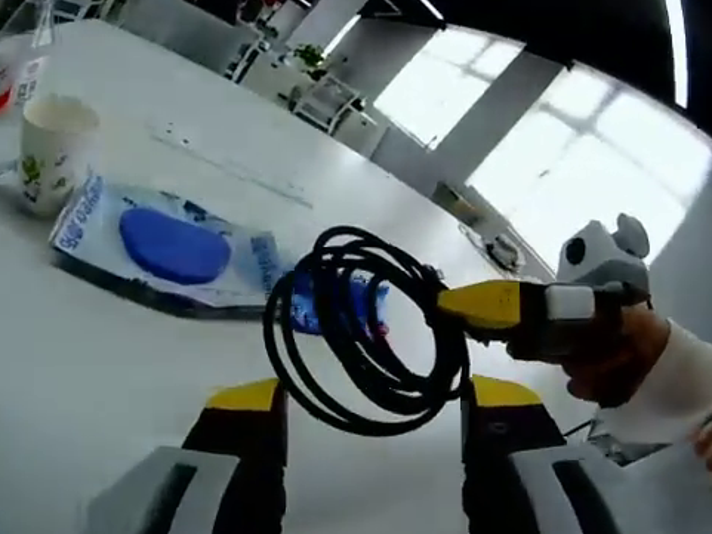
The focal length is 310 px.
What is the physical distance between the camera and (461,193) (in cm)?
269.4

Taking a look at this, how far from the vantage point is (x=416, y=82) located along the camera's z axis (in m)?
3.572

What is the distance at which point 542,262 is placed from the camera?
81.65 inches

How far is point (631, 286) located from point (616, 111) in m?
2.809

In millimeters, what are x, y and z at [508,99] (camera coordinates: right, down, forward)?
(1505, -1647, 2515)

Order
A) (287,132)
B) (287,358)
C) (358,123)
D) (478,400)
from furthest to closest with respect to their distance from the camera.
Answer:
(358,123), (287,132), (287,358), (478,400)

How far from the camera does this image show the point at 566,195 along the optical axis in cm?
202.6

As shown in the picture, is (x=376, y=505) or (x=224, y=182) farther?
(x=224, y=182)

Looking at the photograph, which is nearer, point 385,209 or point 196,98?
point 196,98

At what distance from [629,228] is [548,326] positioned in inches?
4.94

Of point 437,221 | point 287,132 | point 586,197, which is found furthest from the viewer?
point 586,197

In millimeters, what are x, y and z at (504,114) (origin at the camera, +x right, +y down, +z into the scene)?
(1435, -1473, 2539)

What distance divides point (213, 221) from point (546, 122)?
293.6 centimetres

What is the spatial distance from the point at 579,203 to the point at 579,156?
42.7 centimetres

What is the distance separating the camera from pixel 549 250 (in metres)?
2.072

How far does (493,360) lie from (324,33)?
5.713m

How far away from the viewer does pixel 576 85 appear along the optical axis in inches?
77.93

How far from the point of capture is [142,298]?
0.192 metres

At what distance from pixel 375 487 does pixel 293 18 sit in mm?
6121

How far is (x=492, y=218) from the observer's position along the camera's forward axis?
2.432m

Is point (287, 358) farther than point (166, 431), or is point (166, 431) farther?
point (287, 358)

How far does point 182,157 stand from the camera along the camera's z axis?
350 millimetres

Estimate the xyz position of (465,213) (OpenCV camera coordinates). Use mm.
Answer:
(859, -413, 2327)
